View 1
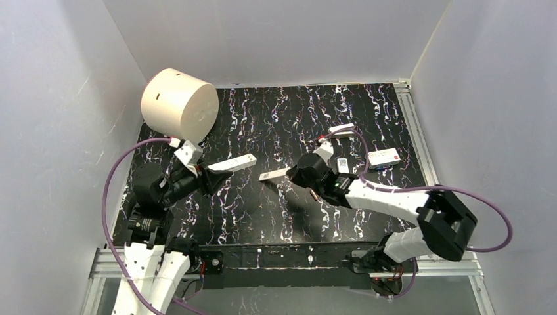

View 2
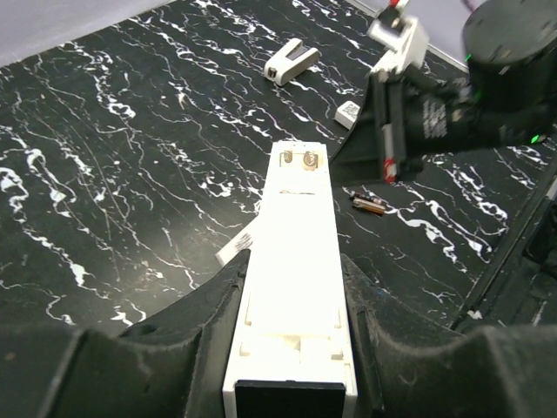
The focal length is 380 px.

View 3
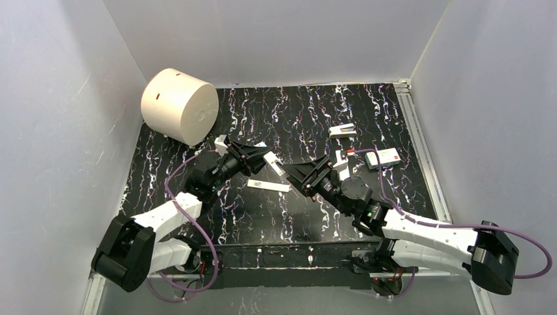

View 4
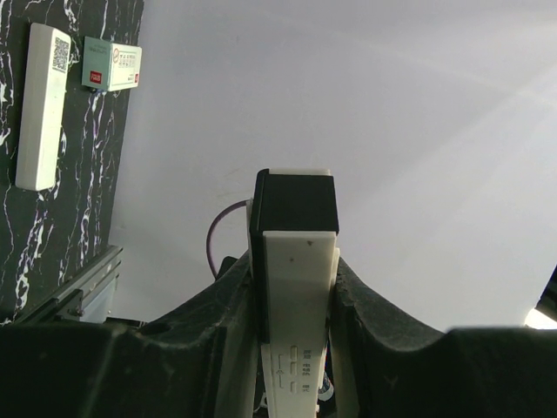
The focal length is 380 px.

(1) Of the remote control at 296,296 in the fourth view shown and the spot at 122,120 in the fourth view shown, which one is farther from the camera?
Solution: The spot at 122,120 in the fourth view shown
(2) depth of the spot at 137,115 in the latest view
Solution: About 72.1 centimetres
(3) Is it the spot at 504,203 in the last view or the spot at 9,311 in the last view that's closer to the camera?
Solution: The spot at 9,311 in the last view
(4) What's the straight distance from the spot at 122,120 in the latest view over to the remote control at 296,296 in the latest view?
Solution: About 61.3 centimetres
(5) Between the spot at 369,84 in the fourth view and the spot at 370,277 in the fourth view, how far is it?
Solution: About 40.1 centimetres
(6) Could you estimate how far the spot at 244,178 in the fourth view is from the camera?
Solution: About 75.5 centimetres
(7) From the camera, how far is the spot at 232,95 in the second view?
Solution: About 59.3 centimetres
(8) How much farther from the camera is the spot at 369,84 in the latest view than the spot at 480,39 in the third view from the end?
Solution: 50.1 centimetres
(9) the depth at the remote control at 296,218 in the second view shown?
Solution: About 13.1 centimetres
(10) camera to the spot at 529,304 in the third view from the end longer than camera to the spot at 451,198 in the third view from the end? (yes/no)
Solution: No
